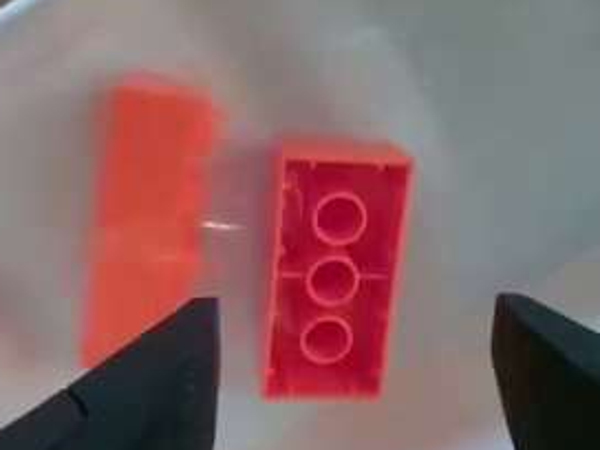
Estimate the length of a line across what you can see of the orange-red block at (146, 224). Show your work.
Real span ≈ 2.5 cm
Edge pixels: (94, 220), (202, 229)
Apparent span = sqrt((202 - 94)^2 + (229 - 220)^2) = 108 px
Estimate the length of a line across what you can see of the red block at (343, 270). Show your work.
Real span ≈ 3.2 cm
Edge pixels: (269, 267), (397, 273)
Apparent span = sqrt((397 - 269)^2 + (273 - 267)^2) = 128 px
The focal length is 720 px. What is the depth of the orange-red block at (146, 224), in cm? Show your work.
Depth = focal length * real span / apparent span = 720 * 2.5 / 108 = 16.7 cm
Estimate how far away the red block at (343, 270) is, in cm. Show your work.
Depth = focal length * real span / apparent span = 720 * 3.2 / 128 = 18.0 cm
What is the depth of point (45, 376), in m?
0.199
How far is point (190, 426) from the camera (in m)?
0.087
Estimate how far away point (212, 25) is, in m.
0.177
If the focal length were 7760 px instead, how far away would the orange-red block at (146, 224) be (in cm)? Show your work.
Depth = focal length * real span / apparent span = 7760 * 2.5 / 108 = 179.6 cm
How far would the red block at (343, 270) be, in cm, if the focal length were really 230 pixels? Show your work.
Depth = focal length * real span / apparent span = 230 * 3.2 / 128 = 5.8 cm
